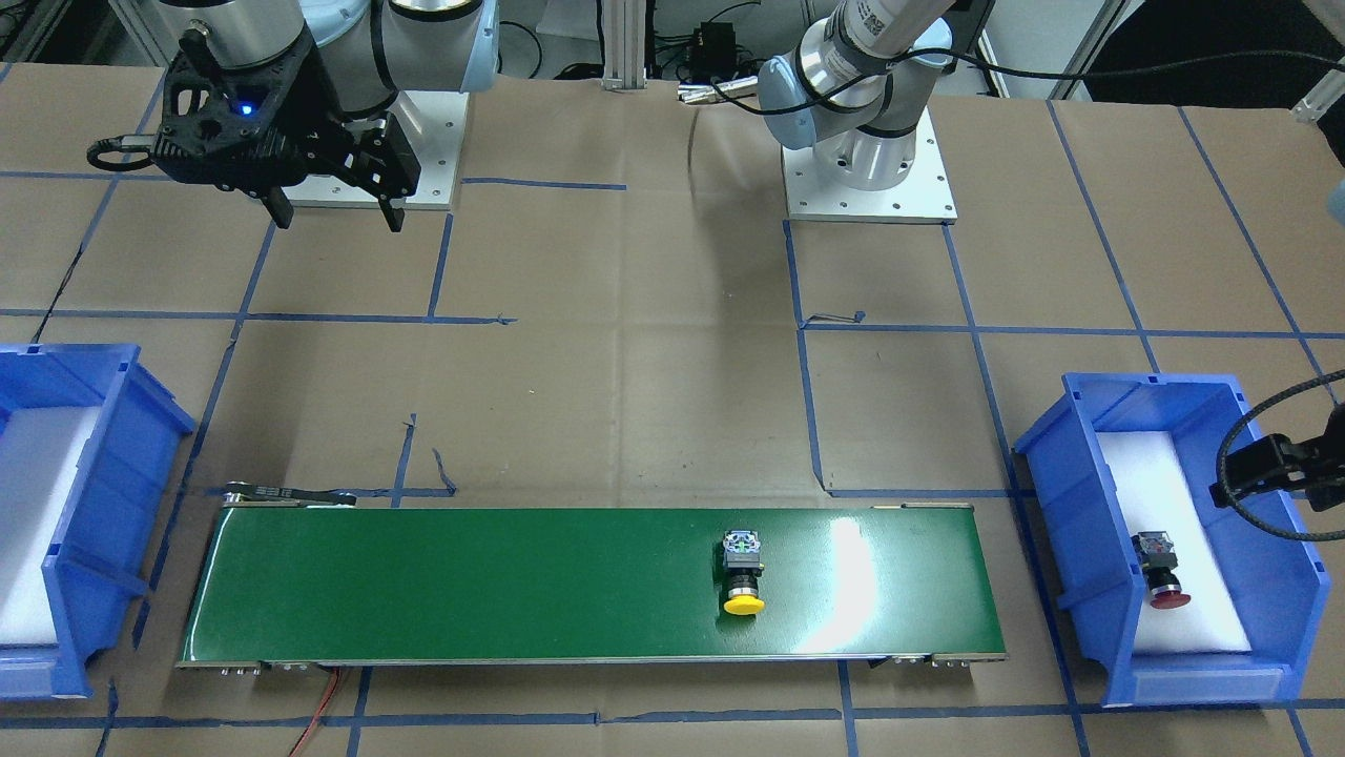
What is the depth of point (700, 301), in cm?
99.5
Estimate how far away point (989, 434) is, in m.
0.916
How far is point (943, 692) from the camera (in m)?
0.764
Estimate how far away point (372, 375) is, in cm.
91.4
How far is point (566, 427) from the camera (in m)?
0.893
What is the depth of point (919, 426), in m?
0.917
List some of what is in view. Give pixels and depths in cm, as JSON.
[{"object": "red black power wire", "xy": [327, 700], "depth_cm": 72.7}, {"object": "aluminium frame post", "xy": [624, 21], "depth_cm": 108.8}]
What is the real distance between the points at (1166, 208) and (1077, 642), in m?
0.729
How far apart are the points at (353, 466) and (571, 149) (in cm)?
57.5
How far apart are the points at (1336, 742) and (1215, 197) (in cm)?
78.9
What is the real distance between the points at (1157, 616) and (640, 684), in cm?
55.1
